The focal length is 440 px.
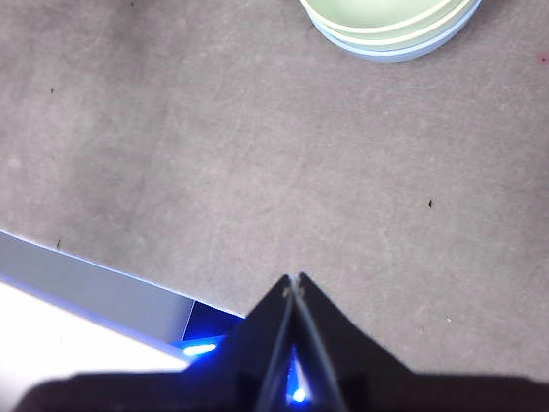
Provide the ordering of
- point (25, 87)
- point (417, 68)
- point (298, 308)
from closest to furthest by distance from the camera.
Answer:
point (298, 308), point (417, 68), point (25, 87)

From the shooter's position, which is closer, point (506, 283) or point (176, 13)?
point (506, 283)

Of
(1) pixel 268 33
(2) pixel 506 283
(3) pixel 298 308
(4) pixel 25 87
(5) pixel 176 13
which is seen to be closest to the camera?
(3) pixel 298 308

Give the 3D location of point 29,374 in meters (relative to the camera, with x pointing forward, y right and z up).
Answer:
(0.437, -0.233, -0.160)

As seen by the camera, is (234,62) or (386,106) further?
(234,62)

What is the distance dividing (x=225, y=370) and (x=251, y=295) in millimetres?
297

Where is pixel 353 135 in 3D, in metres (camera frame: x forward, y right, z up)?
(0.359, 0.065, 0.058)

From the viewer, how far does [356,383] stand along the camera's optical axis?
0.065 meters

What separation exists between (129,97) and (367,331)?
0.305 metres

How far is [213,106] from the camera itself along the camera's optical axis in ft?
1.322

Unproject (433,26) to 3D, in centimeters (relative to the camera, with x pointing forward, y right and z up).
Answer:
(28.4, 10.4, 11.8)

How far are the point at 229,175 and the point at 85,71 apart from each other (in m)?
0.195

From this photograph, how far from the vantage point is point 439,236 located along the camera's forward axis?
0.329 meters

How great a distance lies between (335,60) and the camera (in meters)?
0.371

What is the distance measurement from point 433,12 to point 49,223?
15.33 inches

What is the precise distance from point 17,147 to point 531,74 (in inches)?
18.92

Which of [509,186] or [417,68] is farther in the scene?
[417,68]

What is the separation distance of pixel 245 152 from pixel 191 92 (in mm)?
80

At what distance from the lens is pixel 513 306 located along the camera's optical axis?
1.012 ft

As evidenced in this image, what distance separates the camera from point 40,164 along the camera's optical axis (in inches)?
18.07

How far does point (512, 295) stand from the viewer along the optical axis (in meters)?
0.310

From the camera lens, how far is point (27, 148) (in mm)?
467

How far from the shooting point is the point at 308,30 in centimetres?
38.2
